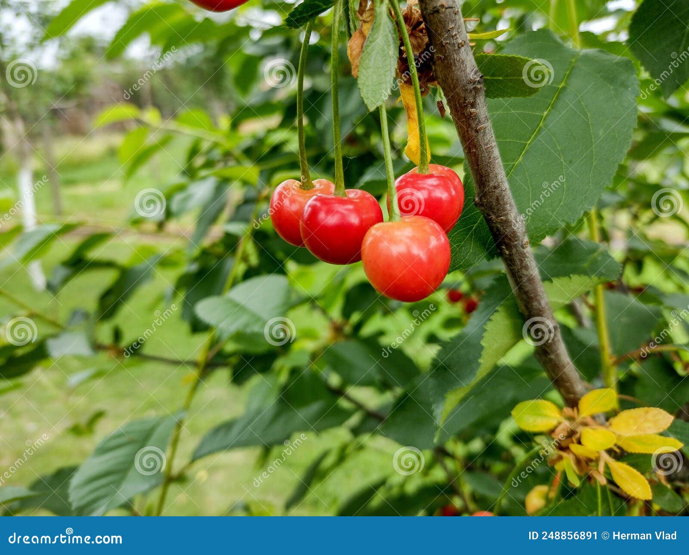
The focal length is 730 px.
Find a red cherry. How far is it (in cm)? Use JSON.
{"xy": [406, 257], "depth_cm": 16.7}
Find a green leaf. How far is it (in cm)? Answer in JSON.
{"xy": [554, 140], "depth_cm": 20.1}
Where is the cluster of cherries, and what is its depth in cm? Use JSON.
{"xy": [372, 238], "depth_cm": 17.3}
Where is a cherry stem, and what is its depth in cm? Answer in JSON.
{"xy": [299, 112], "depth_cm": 18.3}
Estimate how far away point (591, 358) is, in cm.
29.5
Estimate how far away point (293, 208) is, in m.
0.195
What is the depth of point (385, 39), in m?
0.159
